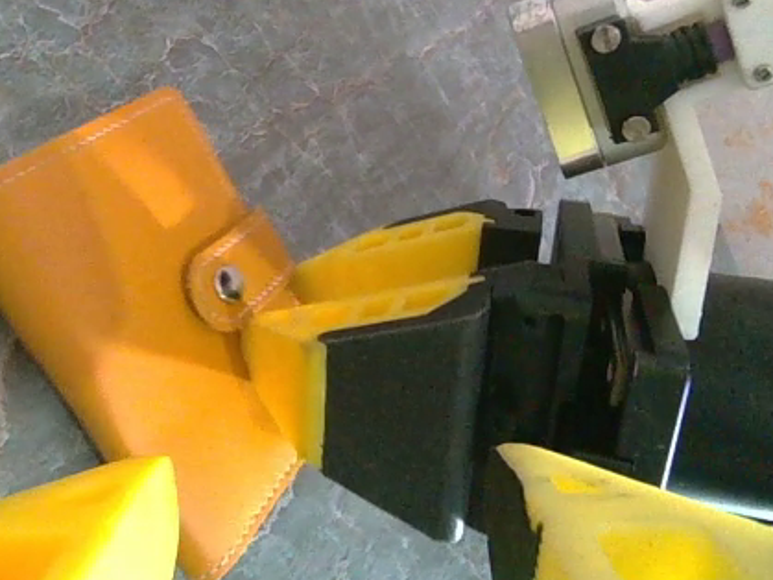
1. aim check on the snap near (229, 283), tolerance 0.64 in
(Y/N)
N
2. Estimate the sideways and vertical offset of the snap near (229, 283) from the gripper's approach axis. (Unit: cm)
Left by 2.7 cm, down by 2.4 cm
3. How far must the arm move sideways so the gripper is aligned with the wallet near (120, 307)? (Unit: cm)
Left by 4.8 cm
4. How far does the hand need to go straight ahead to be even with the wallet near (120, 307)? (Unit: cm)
Roughly 6.8 cm
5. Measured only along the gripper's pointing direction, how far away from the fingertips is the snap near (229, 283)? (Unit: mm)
Roughly 91 mm
